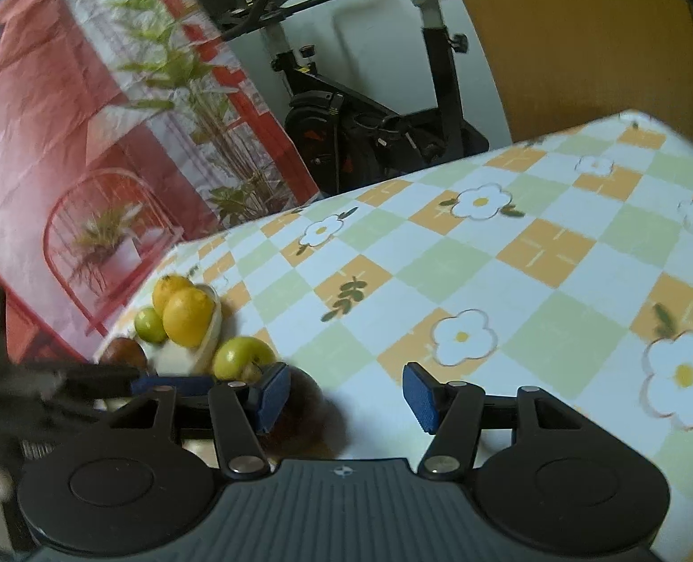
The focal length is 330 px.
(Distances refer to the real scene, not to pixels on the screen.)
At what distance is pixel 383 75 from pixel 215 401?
51.20 inches

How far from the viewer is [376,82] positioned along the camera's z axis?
1.13 metres

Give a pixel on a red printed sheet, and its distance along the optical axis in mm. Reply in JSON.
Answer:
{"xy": [101, 150], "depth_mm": 707}

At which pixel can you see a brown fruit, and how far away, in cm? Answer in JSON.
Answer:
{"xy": [122, 351], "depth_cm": 30.0}

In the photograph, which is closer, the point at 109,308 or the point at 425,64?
the point at 109,308

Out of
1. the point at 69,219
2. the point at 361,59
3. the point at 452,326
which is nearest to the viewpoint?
the point at 452,326

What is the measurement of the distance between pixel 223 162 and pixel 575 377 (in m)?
1.08

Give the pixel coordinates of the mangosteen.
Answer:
[304,417]

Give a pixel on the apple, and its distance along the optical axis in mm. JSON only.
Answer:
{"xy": [240, 357], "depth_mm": 212}

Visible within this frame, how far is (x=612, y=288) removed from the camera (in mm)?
153

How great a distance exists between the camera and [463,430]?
68mm

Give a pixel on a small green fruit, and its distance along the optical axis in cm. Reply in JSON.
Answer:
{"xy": [150, 323], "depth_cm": 34.1}

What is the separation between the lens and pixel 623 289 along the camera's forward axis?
14.9 cm

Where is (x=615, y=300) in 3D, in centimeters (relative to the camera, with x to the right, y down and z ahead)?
(15.8, 1.1, 14.8)

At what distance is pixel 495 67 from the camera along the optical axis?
1.134 ft

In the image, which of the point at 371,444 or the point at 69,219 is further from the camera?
the point at 69,219

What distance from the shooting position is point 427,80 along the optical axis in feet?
3.23

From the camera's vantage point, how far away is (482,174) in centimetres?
30.4

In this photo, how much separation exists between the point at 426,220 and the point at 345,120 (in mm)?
865

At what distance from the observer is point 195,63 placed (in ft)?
2.68

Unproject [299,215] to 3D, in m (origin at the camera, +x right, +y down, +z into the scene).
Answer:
(-0.062, -0.088, 0.437)

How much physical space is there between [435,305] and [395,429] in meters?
0.09
